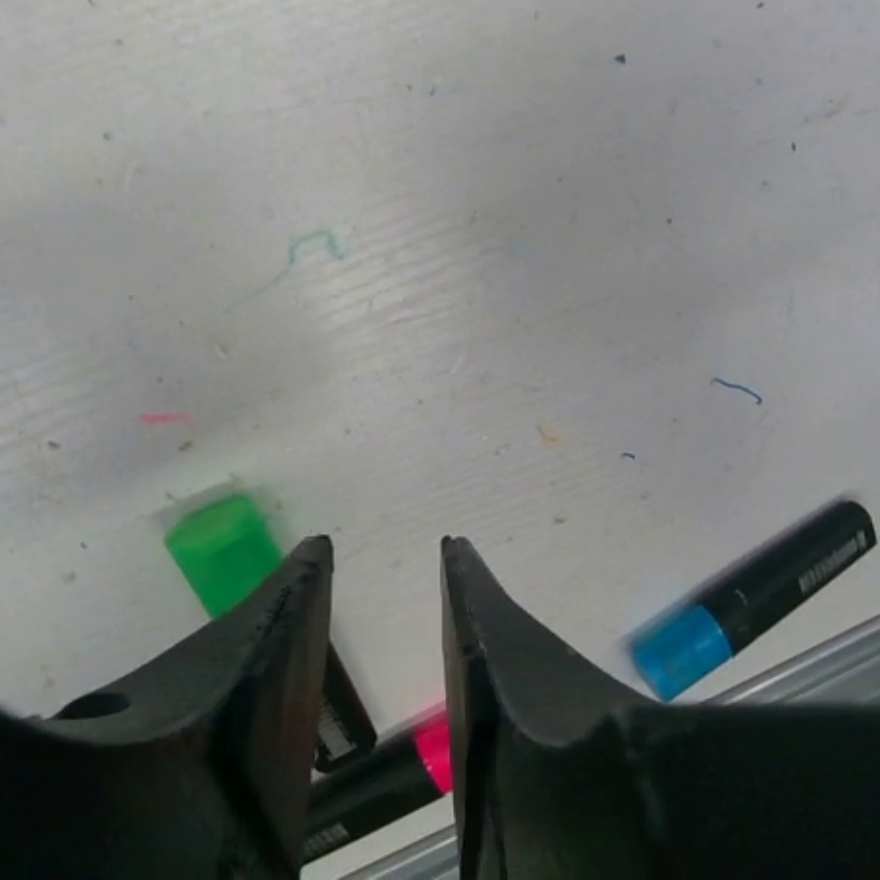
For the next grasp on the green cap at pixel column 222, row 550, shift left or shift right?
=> left
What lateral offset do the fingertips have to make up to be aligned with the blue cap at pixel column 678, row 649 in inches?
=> 3.9 inches right
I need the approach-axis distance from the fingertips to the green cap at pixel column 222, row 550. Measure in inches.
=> approximately 1.3 inches
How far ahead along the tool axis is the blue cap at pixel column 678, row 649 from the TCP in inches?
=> approximately 1.6 inches
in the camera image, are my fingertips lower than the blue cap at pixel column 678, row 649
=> no
